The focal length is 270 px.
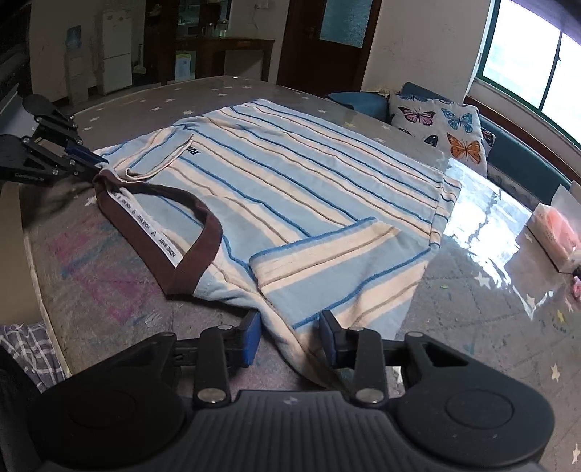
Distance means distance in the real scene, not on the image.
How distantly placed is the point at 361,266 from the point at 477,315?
124 millimetres

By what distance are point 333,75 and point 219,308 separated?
8.019 ft

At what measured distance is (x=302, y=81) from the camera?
2.19 m

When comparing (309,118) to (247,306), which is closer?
(247,306)

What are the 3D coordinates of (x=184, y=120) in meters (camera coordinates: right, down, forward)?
(-0.168, -0.209, 0.369)

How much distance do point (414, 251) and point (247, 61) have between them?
2829 millimetres

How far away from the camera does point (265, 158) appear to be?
0.33 meters

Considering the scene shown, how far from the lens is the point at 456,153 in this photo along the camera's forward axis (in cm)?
119.5

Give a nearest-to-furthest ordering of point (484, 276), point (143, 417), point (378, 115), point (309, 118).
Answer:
1. point (143, 417)
2. point (484, 276)
3. point (309, 118)
4. point (378, 115)

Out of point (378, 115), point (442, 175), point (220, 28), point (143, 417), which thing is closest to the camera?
point (143, 417)

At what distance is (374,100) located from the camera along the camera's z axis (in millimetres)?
1329

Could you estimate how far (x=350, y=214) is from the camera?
0.27m

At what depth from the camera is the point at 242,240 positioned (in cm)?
21.2

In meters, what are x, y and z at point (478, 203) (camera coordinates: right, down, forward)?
(0.308, -0.079, 0.360)

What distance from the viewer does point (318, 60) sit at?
78.83 inches

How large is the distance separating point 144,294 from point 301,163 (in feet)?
0.81

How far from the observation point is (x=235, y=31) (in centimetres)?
207.4

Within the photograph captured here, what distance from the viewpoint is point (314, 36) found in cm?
192.8

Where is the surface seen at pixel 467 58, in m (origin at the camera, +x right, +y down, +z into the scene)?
(1.201, -1.315, 1.178)

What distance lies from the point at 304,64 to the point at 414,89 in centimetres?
114.4

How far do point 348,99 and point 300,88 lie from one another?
1294 millimetres

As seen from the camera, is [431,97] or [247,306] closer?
[247,306]

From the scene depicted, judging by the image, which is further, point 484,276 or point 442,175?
point 442,175
